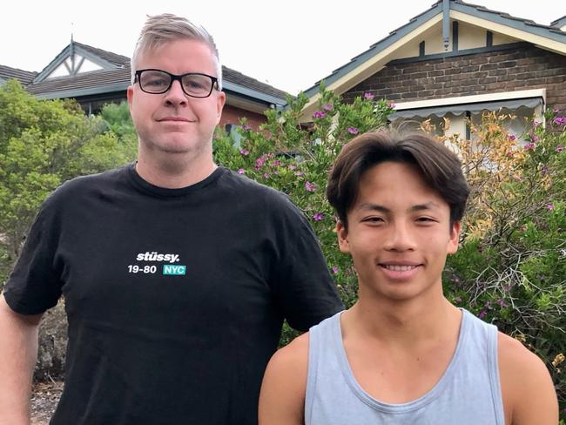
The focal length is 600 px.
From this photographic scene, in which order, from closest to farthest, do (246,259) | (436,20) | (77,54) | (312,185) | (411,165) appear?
(411,165) < (246,259) < (312,185) < (436,20) < (77,54)

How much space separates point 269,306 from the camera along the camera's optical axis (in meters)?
2.01

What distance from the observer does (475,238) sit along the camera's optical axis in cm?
371

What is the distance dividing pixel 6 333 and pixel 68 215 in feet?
1.70

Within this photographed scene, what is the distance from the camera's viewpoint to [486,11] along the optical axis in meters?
9.84

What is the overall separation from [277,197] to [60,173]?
608 cm

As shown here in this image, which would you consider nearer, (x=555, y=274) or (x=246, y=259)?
(x=246, y=259)

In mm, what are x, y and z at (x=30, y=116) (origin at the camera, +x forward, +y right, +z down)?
(7453, -3133, -1196)

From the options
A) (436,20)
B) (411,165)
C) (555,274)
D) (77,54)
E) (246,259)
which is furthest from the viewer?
(77,54)

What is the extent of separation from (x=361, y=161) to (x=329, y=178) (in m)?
0.15

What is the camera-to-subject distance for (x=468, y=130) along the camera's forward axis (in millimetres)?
10391

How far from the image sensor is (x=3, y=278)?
6844 millimetres

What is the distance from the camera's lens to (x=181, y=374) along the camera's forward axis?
6.16 feet

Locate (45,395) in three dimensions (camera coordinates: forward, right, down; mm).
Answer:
(6234, -2466, 1905)

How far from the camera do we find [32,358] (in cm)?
228

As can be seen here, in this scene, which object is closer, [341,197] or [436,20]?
[341,197]

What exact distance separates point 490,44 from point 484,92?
2.70 feet

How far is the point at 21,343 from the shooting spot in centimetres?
225

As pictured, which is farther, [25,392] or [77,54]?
[77,54]

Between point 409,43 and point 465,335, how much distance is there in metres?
10.1

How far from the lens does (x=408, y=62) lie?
11031 millimetres

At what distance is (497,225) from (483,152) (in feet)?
3.06

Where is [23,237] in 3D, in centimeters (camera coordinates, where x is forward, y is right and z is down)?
(702, -303, 29)
